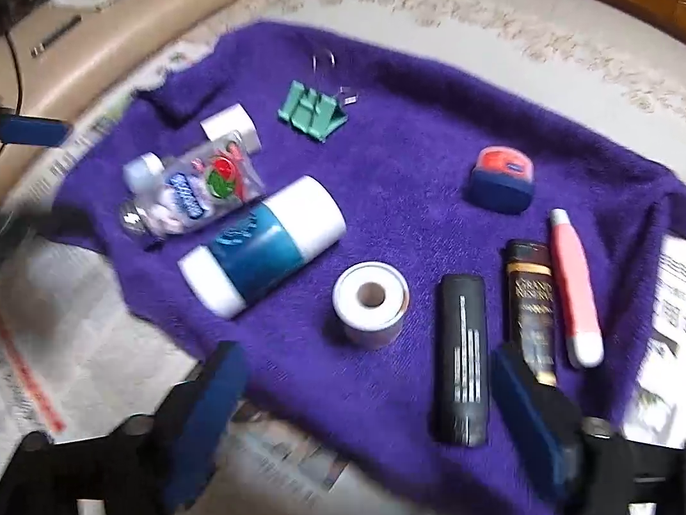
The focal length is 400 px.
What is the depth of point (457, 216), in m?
0.212
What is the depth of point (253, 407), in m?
0.165
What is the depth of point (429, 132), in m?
0.248
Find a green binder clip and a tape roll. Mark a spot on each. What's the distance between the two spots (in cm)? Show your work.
Green binder clip: pixel (313, 109), depth ≈ 24.4 cm
Tape roll: pixel (370, 303), depth ≈ 16.7 cm
Difference in the image plane ≈ 11.8 cm
Depth difference = 24.4 − 16.7 = 7.7 cm
Distance = √(difference in the image plane² + depth difference²) = √(11.8² + 7.7²) = 14.1 cm
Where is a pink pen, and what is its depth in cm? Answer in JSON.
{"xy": [574, 287], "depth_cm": 17.5}
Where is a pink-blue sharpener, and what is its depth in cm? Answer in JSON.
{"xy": [503, 179], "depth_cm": 20.0}
